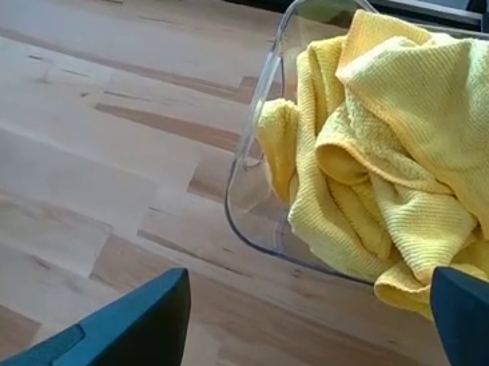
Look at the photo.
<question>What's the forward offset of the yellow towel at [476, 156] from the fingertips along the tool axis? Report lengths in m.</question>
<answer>around 0.114 m</answer>
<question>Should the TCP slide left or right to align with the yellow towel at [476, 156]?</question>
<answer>right</answer>
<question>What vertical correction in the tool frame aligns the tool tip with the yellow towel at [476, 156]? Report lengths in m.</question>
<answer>up 0.006 m</answer>
